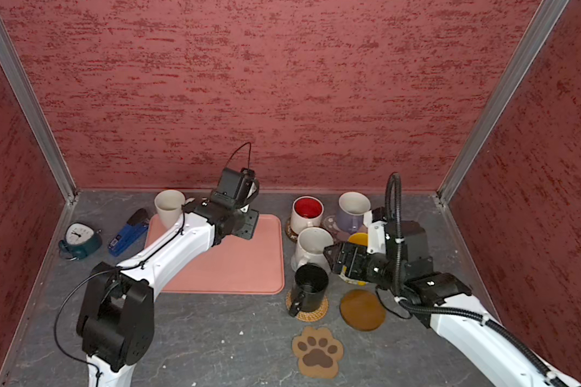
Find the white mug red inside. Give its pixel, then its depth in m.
(307, 211), 1.087 m
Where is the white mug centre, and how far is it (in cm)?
(311, 241), 103.3 cm
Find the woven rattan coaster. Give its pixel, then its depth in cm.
(315, 315), 97.2 cm
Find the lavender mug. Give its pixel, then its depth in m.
(353, 205), 1.136 m
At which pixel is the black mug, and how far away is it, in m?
(310, 281), 0.965 m
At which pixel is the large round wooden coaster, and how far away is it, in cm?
(362, 310), 97.8 cm
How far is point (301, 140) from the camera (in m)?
1.113
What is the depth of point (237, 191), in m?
0.745
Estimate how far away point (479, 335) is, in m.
0.513
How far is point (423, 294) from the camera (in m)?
0.587
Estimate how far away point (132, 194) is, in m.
1.239
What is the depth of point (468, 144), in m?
1.101
